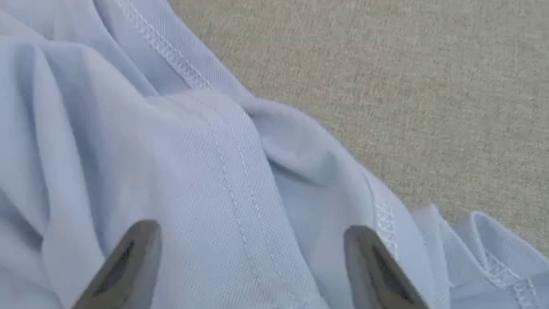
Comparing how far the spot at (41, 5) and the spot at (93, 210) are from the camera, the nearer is the spot at (93, 210).
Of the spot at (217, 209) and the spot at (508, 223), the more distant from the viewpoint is the spot at (508, 223).
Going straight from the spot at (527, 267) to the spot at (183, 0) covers 199 millimeters.
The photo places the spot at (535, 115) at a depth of 217 millimeters.
